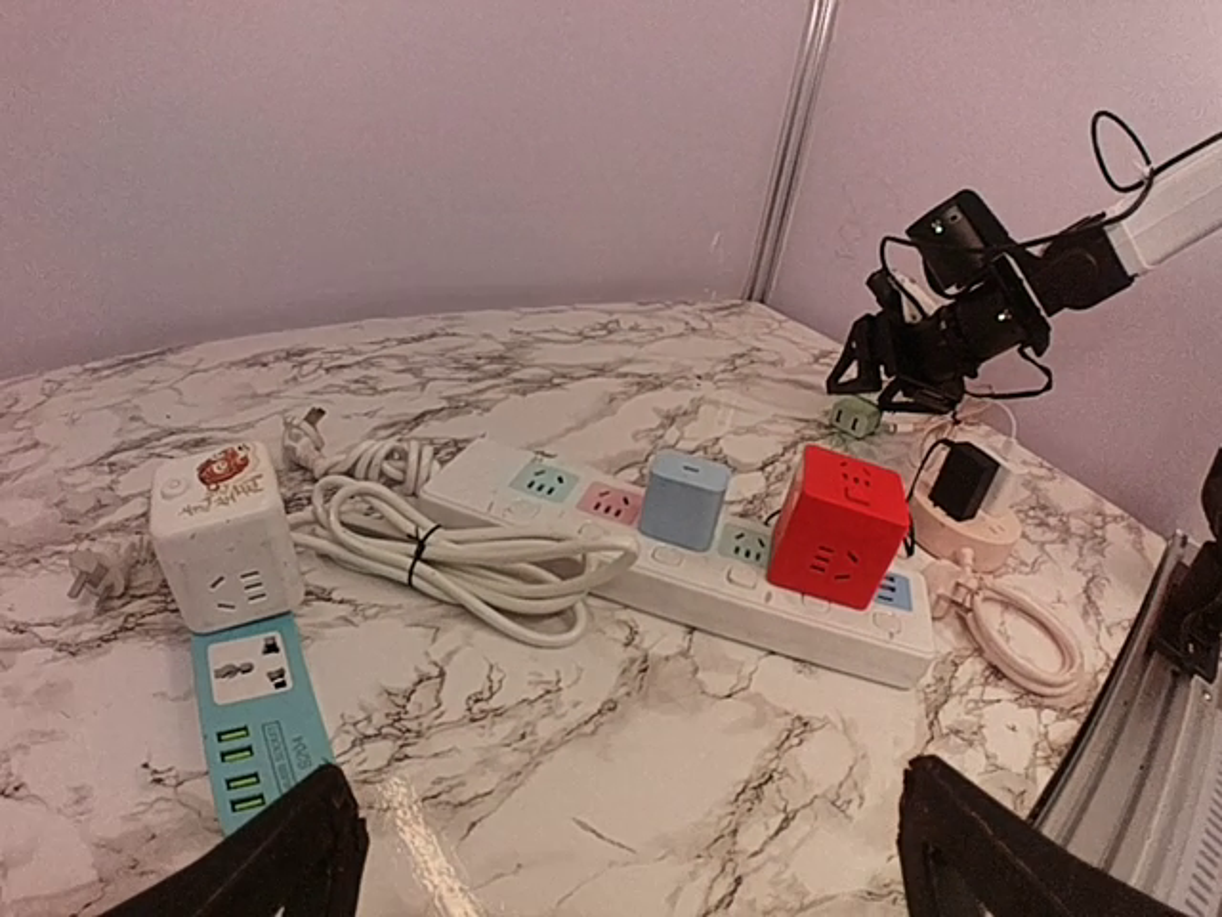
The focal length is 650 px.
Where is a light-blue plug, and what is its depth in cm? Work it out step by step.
Position in the image: (684, 495)
Endpoints: (670, 543), (695, 457)
Size in the image = sqrt((695 - 670)^2 + (543 - 457)^2) = 90 px
Actual size: about 4.9 cm
Depth = focal length * actual size / size in the image = 650 * 4.9 / 90 = 35.4 cm
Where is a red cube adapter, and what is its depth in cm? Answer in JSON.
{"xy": [842, 526], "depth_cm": 30.6}
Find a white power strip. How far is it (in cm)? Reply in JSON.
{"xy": [715, 591], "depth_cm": 32.5}
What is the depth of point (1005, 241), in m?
0.407
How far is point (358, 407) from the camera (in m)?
0.484
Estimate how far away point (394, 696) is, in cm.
26.6
